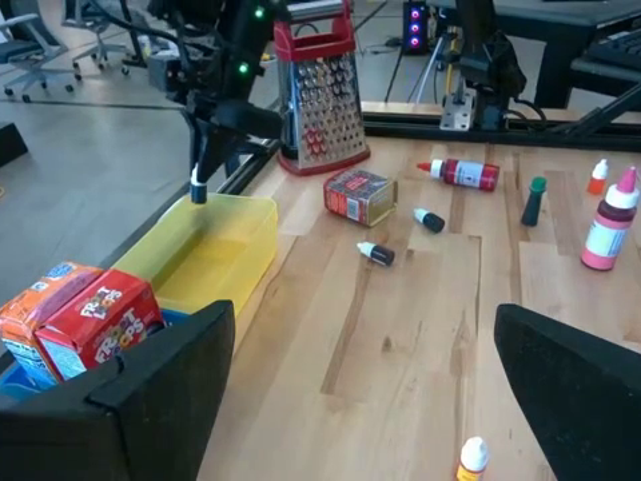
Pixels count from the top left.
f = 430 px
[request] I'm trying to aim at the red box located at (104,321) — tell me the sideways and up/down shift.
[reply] You'd go 167mm left and 98mm down.
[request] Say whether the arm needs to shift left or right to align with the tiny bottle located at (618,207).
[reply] Hmm, right.
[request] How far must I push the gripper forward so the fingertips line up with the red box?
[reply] About 169mm.
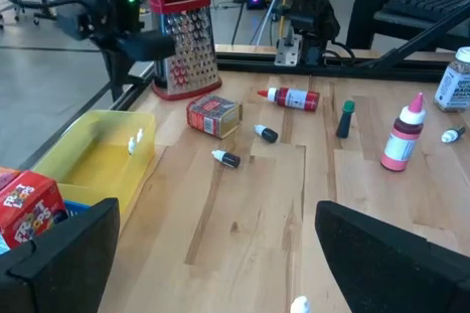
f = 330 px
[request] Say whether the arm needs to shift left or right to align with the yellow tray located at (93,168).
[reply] Hmm, left.
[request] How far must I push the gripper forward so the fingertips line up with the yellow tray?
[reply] About 346mm.
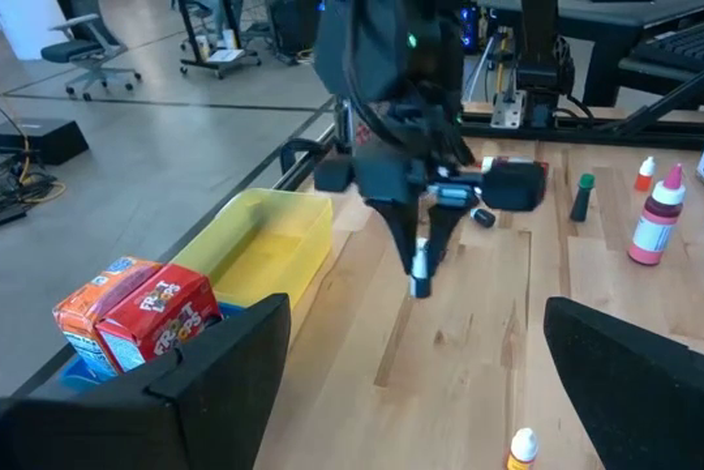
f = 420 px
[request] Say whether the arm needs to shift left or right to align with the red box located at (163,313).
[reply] Hmm, left.
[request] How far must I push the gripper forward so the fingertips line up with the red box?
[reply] About 170mm.
